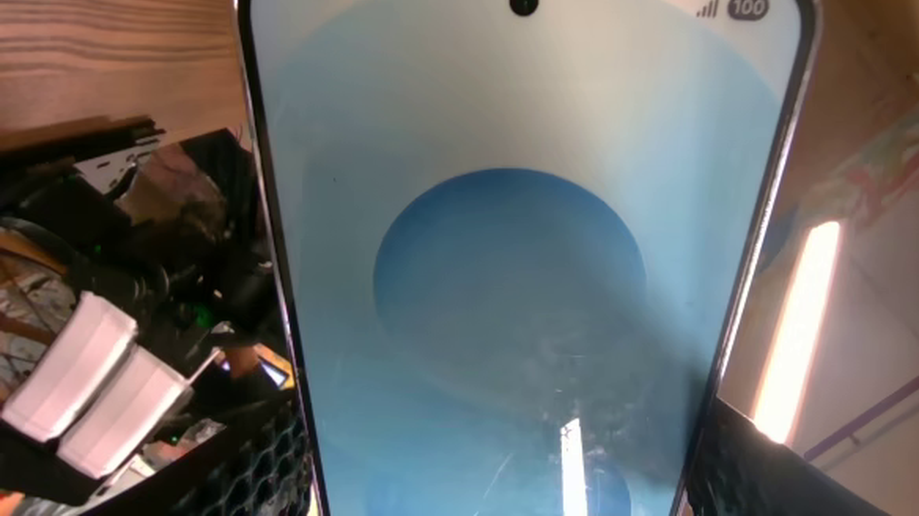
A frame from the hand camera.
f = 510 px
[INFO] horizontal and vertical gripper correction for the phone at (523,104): right: 3 mm, up: 58 mm
